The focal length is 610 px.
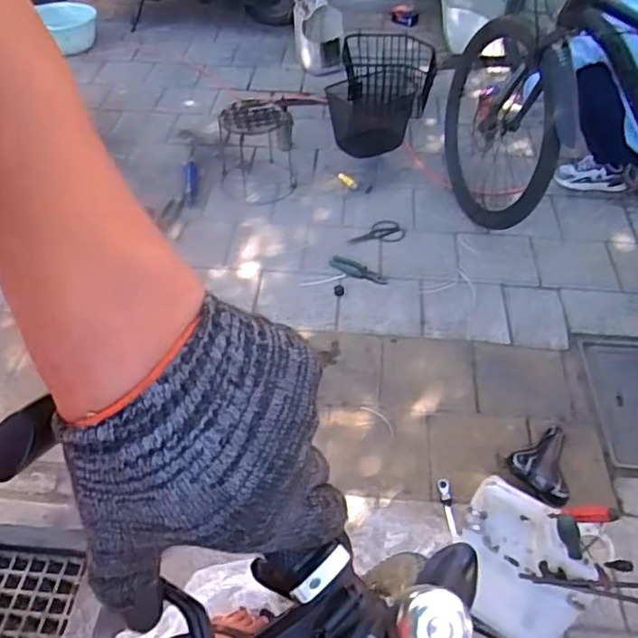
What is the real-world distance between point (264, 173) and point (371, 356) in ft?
3.06

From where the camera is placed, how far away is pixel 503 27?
1760mm

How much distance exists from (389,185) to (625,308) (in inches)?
35.02

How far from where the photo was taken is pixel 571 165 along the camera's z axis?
84.72 inches

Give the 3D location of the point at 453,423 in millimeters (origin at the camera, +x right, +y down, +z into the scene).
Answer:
(331, 258, 1515)

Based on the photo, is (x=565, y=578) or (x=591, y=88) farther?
(x=591, y=88)

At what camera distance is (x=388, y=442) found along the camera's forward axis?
58.48 inches

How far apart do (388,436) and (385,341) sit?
0.29m

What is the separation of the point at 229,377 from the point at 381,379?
4.498 feet

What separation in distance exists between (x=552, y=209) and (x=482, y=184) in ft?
0.81

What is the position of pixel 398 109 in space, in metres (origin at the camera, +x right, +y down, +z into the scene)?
(0.302, -0.799, 2.344)

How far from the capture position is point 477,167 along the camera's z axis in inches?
84.01

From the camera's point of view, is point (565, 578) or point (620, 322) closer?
point (565, 578)

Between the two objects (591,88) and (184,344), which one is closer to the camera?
(184,344)

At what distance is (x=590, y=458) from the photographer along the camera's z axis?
142.4cm

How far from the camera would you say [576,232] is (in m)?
2.00

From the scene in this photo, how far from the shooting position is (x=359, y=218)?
2067 mm

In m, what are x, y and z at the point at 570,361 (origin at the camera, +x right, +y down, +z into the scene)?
(0.679, 0.116, 1.656)

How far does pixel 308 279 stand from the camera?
1845mm

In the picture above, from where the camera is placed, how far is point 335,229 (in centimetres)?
202.1

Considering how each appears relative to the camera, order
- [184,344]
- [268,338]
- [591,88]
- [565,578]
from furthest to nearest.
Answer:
[591,88] → [565,578] → [268,338] → [184,344]

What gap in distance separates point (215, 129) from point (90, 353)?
7.552 feet

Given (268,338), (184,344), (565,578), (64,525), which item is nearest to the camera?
(184,344)
